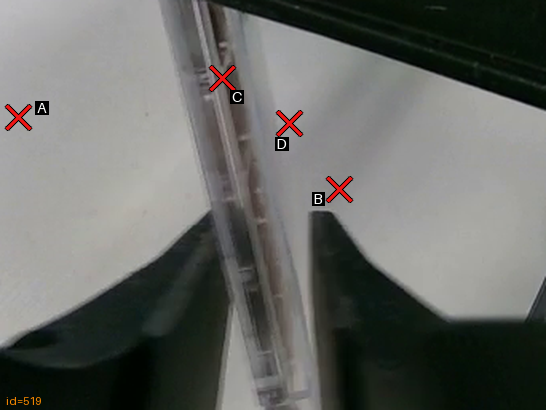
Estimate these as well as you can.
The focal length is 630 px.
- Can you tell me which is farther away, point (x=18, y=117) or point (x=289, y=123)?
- point (x=289, y=123)
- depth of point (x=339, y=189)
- 417 mm
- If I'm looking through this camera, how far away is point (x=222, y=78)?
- 110 mm
